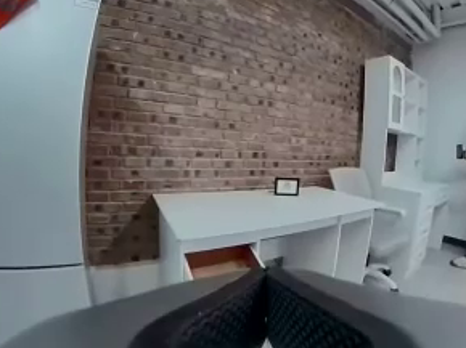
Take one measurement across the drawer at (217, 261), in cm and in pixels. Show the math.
Real span ≈ 28.9 cm
Edge pixels: (185, 267), (255, 256)
Span in pixels = √((255 - 185)² + (267 - 256)²) = 71 px
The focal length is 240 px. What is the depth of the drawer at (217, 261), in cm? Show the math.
Depth = focal length · real span / span in pixels = 240 · 28.9 / 71 = 97.7 cm
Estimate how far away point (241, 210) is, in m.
1.088
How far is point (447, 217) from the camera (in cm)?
236.4
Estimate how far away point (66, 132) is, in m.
0.512
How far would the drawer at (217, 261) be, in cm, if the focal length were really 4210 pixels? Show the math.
Depth = focal length · real span / span in pixels = 4210 · 28.9 / 71 = 1713.6 cm
